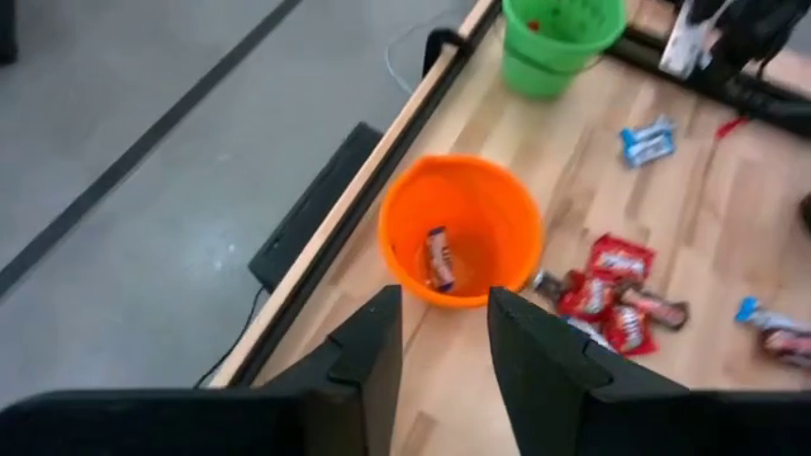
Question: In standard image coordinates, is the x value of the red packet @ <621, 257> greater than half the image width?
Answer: yes

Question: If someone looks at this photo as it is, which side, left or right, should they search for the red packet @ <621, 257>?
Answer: right

